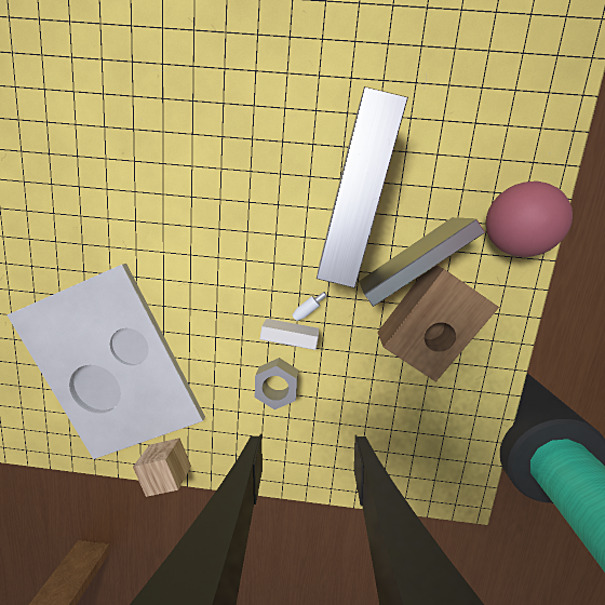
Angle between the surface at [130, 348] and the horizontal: 0°
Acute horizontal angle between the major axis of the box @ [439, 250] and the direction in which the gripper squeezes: 36°
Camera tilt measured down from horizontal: 76°
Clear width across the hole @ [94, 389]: 2.1 in
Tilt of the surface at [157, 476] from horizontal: 0°
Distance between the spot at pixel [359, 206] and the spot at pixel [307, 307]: 4.5 in
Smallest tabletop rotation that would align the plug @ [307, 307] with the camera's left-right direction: 40°
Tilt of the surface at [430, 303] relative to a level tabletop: 0°
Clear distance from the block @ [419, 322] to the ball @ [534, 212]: 1.4 in
